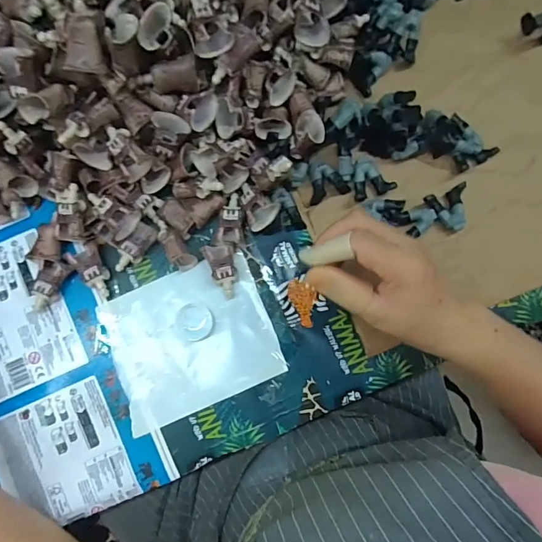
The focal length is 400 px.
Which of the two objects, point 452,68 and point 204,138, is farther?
point 452,68

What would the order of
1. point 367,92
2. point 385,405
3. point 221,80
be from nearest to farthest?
point 221,80 → point 367,92 → point 385,405

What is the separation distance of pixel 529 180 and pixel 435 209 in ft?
0.316

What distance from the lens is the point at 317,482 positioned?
0.284 m

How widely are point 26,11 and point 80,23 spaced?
0.061m

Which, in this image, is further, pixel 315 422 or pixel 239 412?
pixel 315 422

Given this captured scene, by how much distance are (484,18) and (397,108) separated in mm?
134

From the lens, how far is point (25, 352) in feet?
1.162

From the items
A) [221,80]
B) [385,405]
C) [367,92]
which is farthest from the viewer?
[385,405]

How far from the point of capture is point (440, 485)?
24.1cm

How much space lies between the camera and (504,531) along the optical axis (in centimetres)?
20.5

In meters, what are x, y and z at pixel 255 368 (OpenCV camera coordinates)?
(-0.014, 0.087, 0.353)

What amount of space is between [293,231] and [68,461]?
0.931 feet

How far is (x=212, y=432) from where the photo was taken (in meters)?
0.346

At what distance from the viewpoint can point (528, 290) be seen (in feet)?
1.200

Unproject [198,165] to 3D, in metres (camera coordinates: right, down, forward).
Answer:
(-0.063, -0.091, 0.355)

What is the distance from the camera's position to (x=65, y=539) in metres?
0.306

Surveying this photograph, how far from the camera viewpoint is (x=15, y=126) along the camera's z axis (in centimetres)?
34.3

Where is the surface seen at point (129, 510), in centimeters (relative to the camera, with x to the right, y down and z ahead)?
(-16.7, 28.1, 45.6)

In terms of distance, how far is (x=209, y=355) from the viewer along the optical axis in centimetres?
35.5

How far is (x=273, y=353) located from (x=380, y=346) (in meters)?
0.094

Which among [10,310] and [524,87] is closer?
[10,310]

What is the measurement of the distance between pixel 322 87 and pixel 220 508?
0.415 m
